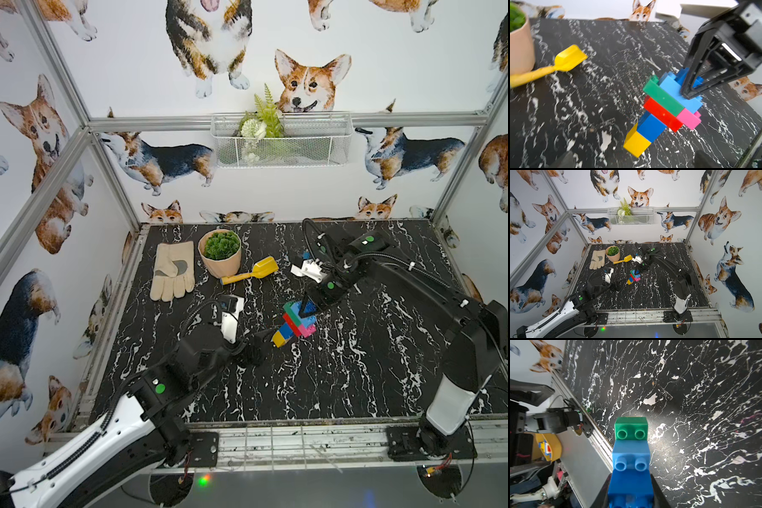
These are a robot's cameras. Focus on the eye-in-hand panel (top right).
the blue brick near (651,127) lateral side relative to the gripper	right
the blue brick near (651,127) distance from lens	0.198 m
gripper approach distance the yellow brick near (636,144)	0.088 m
